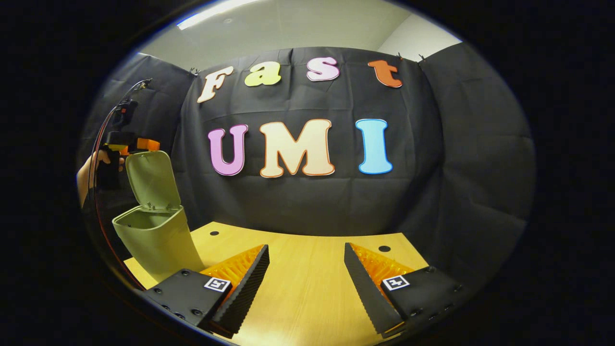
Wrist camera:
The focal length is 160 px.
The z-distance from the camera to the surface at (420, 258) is 0.47 m.
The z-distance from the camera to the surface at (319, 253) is 0.64 m.
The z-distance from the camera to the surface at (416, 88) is 0.56 m.
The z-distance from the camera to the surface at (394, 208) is 0.73 m.
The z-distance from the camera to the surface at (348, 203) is 0.77 m.
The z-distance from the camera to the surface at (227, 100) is 0.82 m.
